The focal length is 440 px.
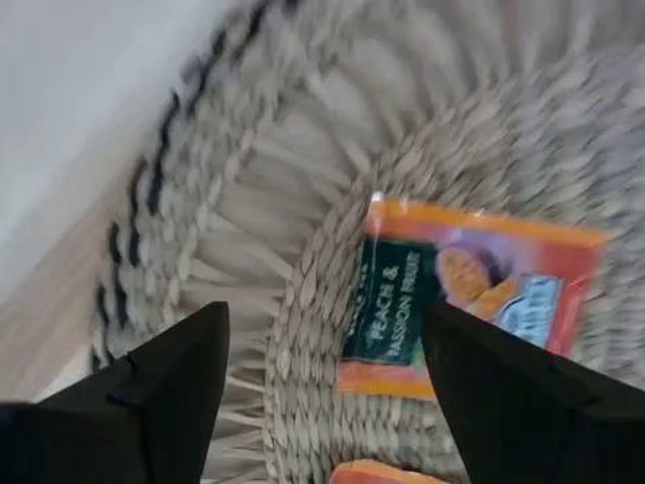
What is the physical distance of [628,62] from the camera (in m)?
0.14

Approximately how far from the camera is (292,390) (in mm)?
151

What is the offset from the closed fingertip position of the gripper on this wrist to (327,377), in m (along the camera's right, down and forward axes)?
(0.000, 0.027, 0.042)

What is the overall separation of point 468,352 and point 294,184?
0.244ft

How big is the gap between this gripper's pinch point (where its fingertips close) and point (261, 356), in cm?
4.8

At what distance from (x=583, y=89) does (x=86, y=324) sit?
0.18 metres

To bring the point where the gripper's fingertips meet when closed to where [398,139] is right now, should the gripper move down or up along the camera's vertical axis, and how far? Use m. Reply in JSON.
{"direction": "up", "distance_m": 0.052}

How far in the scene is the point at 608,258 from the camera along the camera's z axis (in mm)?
149

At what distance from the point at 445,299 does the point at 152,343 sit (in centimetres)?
9.7

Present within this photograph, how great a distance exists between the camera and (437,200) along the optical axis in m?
0.14

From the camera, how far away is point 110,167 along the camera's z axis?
134mm

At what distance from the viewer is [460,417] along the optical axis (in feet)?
0.29

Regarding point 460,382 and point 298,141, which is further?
point 298,141

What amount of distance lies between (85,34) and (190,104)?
3.8 centimetres

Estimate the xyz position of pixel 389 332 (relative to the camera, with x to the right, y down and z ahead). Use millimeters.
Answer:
(21, 30, 145)

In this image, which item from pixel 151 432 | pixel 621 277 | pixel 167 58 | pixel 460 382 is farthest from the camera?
pixel 621 277

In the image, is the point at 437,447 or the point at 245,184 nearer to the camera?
the point at 245,184

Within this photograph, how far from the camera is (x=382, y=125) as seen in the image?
0.443 ft

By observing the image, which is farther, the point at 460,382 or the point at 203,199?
the point at 203,199

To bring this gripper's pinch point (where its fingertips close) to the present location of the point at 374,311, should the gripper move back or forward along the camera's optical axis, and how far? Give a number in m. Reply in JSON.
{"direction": "forward", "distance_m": 0.033}

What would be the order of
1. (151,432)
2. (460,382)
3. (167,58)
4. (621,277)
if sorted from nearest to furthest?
(151,432) → (460,382) → (167,58) → (621,277)

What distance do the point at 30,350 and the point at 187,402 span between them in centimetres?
10.8

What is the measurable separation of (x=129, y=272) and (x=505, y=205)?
12.3cm

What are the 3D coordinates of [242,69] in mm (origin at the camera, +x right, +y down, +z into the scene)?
(-24, -51, 129)

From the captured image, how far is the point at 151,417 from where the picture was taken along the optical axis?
5.9 cm

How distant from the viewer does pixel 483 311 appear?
0.14 m

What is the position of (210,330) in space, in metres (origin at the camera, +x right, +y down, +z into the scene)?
(-0.023, 0.018, 0.086)
